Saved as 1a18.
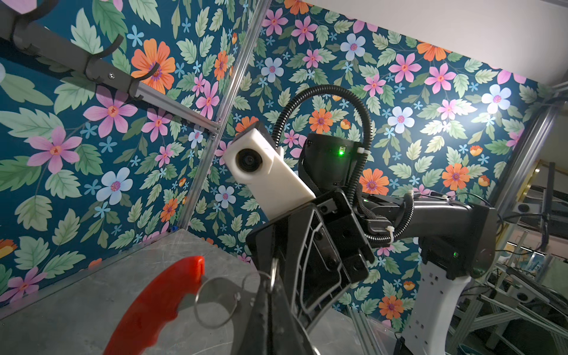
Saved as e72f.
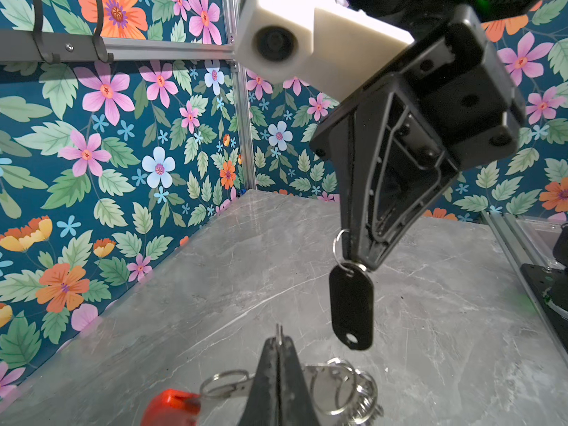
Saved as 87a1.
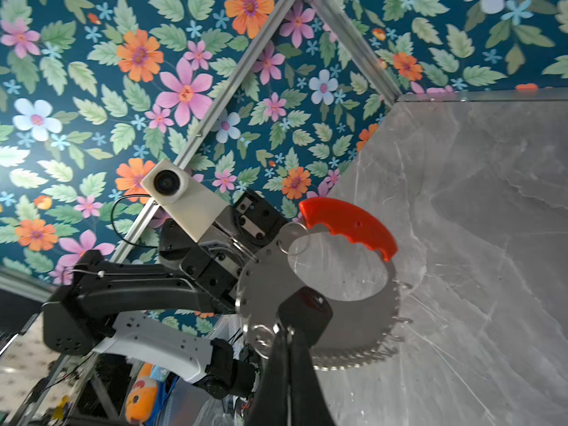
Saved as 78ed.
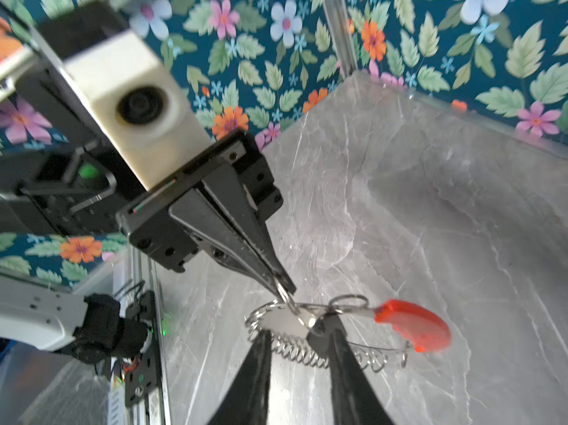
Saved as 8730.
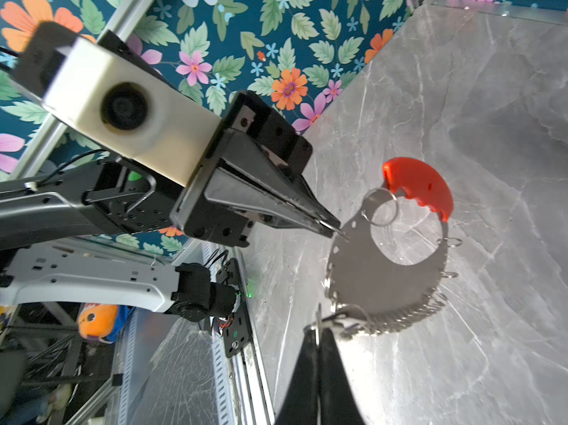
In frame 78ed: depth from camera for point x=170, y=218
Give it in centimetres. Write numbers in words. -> fifteen centimetres
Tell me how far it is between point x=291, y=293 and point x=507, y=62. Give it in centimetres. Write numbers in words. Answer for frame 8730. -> fifty-two centimetres
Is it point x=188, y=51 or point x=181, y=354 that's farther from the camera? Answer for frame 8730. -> point x=181, y=354
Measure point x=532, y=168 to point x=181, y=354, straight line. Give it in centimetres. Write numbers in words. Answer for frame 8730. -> seventy-six centimetres
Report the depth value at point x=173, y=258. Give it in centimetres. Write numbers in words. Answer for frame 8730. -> eighty-six centimetres
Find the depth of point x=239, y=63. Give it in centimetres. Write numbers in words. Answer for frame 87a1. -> sixty centimetres
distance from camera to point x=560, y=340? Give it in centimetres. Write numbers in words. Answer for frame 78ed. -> twenty-four centimetres
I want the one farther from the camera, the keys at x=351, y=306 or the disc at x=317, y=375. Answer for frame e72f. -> the keys
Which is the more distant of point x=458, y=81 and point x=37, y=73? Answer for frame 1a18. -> point x=458, y=81
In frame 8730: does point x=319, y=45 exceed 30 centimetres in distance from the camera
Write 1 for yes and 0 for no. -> 1
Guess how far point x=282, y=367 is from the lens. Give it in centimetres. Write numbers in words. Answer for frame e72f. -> eight centimetres
